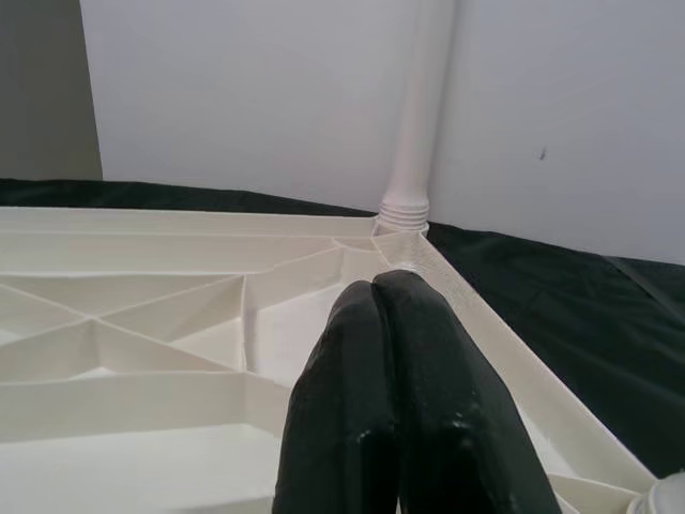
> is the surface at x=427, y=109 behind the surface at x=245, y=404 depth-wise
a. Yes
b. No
a.
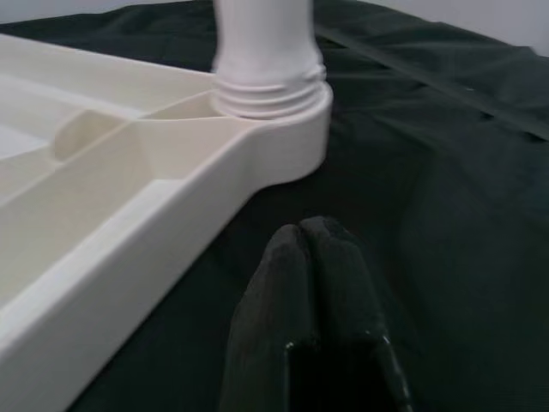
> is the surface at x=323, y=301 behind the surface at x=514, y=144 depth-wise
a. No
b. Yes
a.
